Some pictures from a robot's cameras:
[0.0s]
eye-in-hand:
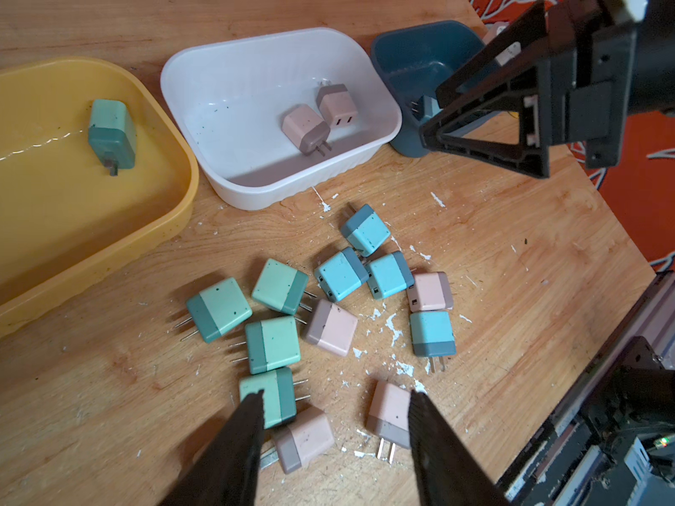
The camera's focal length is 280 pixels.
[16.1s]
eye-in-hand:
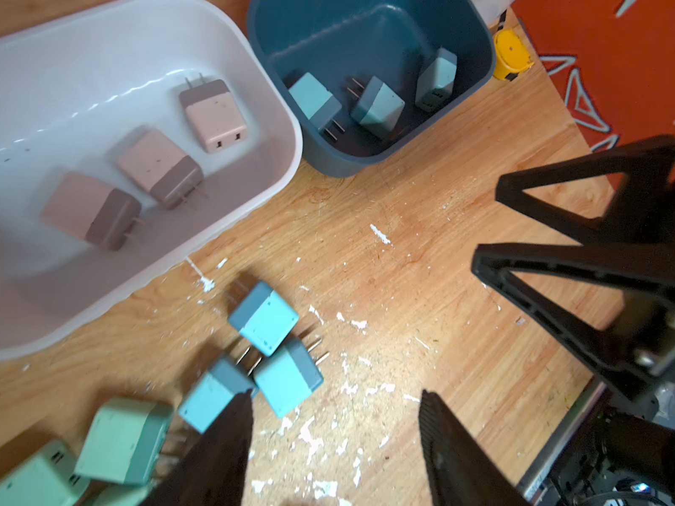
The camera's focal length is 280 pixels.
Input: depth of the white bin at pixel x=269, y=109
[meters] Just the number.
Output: 0.235
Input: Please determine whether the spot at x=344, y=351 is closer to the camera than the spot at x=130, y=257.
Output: no
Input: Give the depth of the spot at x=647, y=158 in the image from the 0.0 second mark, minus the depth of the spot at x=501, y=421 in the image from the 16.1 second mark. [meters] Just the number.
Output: 0.226
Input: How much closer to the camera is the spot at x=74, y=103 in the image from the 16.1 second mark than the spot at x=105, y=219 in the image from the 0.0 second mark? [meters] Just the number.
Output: 0.043
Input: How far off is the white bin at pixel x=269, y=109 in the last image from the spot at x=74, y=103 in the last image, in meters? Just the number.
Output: 0.155
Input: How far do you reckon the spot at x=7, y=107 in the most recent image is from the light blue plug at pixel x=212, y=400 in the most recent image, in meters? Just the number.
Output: 0.245
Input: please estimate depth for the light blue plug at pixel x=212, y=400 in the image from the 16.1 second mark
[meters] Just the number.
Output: 0.212
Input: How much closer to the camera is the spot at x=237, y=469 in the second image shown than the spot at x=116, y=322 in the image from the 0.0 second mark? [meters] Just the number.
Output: 0.161
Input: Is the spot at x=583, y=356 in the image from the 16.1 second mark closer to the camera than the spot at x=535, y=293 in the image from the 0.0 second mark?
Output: yes
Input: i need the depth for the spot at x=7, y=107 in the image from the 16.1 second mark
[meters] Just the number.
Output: 0.194
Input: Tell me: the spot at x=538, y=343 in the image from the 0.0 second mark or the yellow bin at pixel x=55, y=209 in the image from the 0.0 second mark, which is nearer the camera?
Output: yellow bin at pixel x=55, y=209 in the image from the 0.0 second mark
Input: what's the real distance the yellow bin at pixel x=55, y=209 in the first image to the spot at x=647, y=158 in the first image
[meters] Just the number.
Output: 0.910
